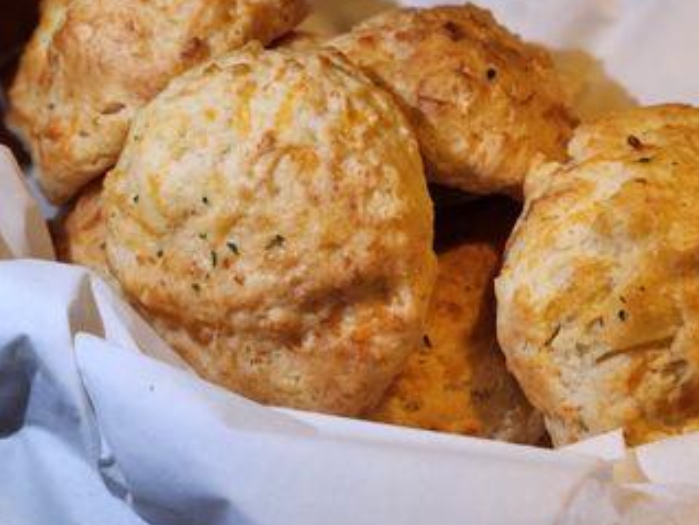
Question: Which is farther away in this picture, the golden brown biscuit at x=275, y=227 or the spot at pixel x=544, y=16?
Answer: the spot at pixel x=544, y=16

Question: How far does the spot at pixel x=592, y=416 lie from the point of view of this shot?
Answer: 0.361 m

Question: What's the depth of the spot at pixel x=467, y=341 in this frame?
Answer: 0.388 m

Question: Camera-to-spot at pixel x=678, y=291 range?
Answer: 0.363 m

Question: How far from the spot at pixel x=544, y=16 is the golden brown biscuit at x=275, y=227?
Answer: 0.131 m

